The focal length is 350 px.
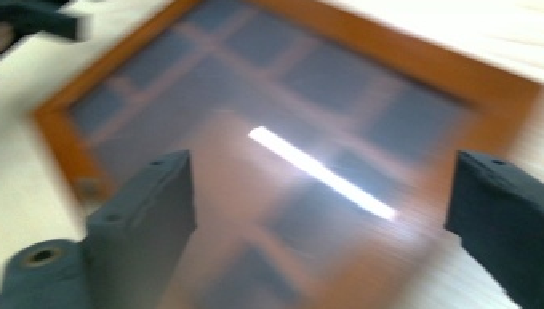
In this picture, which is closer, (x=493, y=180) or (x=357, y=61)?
(x=493, y=180)

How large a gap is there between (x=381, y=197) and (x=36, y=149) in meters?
0.312

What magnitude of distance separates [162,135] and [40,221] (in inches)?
4.53

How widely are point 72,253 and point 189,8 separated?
35.9 centimetres

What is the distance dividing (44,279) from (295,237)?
162 millimetres

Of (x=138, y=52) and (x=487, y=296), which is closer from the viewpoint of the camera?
(x=487, y=296)

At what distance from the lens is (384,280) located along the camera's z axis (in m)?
0.181

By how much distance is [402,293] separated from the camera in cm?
17.6

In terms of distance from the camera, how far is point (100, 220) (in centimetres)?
6.7

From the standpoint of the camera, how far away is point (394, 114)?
229 millimetres

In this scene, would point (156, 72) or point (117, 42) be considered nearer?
point (156, 72)

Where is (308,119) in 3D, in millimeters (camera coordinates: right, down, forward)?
(26, -25, 250)

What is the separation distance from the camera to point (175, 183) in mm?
89

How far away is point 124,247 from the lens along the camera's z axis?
6.6cm

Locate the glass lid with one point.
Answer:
(271,109)

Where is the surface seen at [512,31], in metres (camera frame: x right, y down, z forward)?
(0.169, -0.086, 0.232)

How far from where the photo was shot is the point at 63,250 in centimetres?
6.5

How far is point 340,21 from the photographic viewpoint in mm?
290
